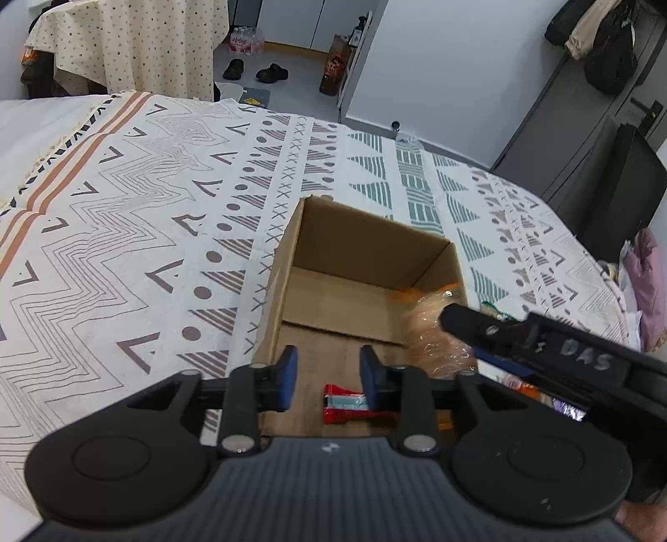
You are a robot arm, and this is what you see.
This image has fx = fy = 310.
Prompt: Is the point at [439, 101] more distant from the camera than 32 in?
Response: yes

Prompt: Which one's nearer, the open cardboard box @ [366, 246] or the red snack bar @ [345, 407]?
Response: red snack bar

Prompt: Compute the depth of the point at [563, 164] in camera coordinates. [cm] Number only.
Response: 101.9

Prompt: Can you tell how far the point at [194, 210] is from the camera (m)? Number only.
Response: 0.351

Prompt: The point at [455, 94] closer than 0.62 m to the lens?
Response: no

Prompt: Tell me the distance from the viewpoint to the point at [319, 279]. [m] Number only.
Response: 0.327

